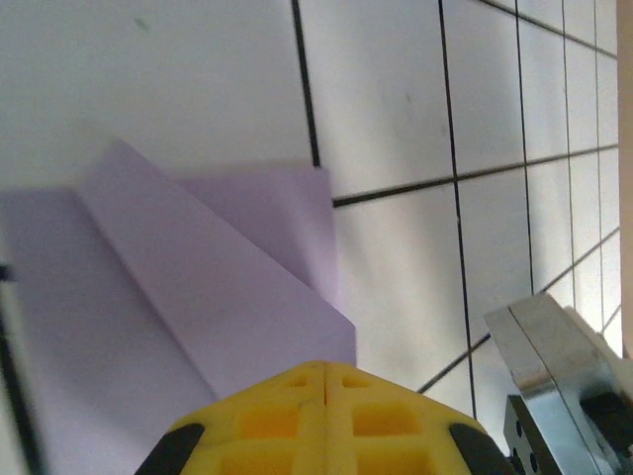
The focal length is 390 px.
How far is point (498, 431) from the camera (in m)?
0.257
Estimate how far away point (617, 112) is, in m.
0.459
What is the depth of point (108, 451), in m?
0.099
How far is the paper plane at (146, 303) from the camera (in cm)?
12.1
